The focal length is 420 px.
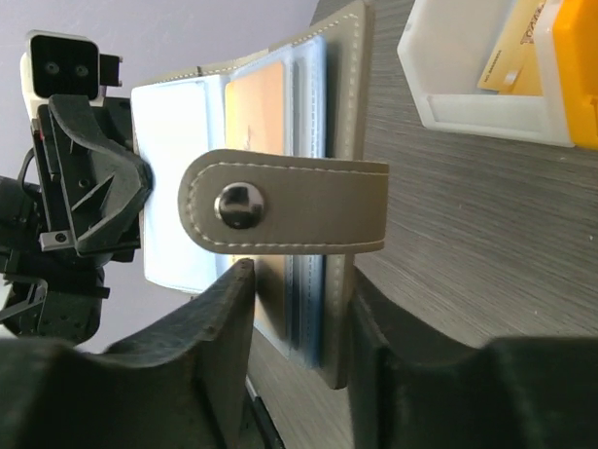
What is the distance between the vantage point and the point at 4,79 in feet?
1.885

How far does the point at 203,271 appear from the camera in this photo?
18.5cm

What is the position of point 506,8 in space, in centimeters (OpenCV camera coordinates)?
(15.7, -16.4, 31.4)

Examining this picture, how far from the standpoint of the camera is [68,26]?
58.3cm

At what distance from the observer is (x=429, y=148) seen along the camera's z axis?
0.359 m

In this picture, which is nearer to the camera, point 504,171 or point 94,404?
point 94,404

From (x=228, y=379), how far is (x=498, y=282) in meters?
0.230

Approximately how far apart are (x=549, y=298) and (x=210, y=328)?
0.753ft

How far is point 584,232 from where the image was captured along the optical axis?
23.5 cm

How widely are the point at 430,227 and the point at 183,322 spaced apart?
28.0 centimetres

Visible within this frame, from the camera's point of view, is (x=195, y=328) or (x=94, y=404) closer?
(x=94, y=404)

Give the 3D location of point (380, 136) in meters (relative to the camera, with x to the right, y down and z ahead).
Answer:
(0.083, -0.088, 0.423)

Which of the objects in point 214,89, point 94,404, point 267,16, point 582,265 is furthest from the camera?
point 267,16

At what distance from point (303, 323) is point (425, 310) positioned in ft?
0.744

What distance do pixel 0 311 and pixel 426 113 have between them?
0.373 metres

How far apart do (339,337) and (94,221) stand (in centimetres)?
18.9

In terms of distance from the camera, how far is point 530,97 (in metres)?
0.234

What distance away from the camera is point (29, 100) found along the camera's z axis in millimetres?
282

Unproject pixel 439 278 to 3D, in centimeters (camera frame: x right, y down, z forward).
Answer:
(10.7, 4.1, 31.7)

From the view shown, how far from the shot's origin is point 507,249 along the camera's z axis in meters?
0.274

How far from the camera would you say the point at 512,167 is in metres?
0.285

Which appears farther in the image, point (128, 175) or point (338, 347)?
point (128, 175)

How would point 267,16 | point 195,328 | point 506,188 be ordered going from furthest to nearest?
point 267,16 → point 506,188 → point 195,328
